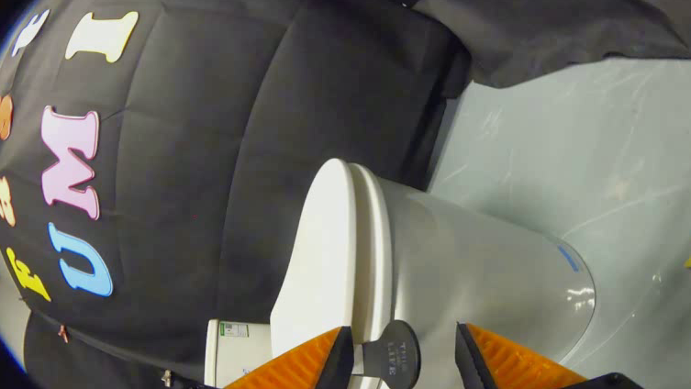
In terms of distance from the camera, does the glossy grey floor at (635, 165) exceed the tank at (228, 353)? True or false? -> False
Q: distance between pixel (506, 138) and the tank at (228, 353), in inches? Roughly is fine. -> The segment joining pixel (506, 138) and the tank at (228, 353) has a length of 28 in.
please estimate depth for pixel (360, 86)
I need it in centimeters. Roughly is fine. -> Pixel (360, 86) sits 68 cm from the camera.
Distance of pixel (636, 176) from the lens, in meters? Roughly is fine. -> Pixel (636, 176) appears at a camera distance of 0.25 m.
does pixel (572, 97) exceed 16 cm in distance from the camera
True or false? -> True
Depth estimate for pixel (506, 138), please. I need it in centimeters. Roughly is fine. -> The estimated depth of pixel (506, 138) from the camera is 53 cm.
